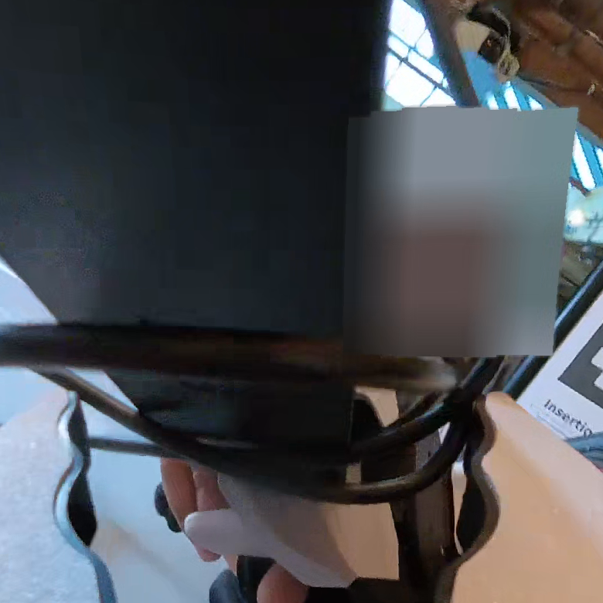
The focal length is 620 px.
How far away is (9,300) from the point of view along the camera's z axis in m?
0.417

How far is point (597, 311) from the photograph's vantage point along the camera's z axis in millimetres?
762

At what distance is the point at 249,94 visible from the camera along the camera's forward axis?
5.9 cm

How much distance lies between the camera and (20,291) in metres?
0.415

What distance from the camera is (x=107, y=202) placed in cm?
7.1

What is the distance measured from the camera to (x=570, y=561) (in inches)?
3.11

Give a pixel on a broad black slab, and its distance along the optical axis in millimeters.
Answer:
(59, 12), 55 millimeters

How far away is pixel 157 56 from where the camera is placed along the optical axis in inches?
2.26

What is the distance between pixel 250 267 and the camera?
3.02 inches

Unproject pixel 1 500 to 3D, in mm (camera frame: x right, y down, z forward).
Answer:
(-45, 30, 87)

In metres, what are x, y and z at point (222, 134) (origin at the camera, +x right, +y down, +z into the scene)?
(-0.007, -0.015, 0.063)
